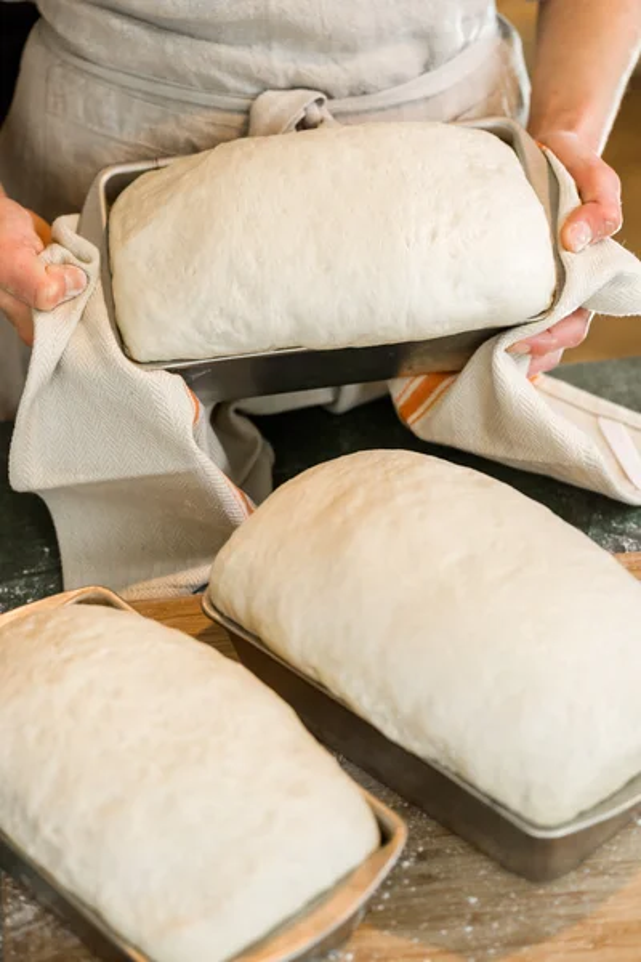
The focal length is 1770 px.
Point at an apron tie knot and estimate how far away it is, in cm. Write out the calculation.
Location: (289, 111)
Edge pixels: (250, 116), (327, 108)
Size in pixels = √((327 − 250)² + (116 − 108)²) = 77 px
True size ≈ 4.3 cm
Distance from the camera = focal length × true size / size in pixels = 1770 × 4.3 / 77 = 98.8 cm
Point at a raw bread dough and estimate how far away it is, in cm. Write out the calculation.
Location: (327, 242)
Edge pixels: (112, 265), (545, 220)
Size in pixels = √((545 − 112)² + (265 − 220)²) = 435 px
True size ≈ 21.9 cm
Distance from the camera = focal length × true size / size in pixels = 1770 × 21.9 / 435 = 89.1 cm
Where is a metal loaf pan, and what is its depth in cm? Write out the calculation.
Location: (300, 359)
Edge pixels: (112, 321), (560, 268)
Size in pixels = √((560 − 112)² + (321 − 268)²) = 451 px
True size ≈ 23.6 cm
Distance from the camera = focal length × true size / size in pixels = 1770 × 23.6 / 451 = 92.6 cm
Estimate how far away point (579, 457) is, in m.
0.943
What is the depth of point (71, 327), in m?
0.900
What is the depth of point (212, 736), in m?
0.740
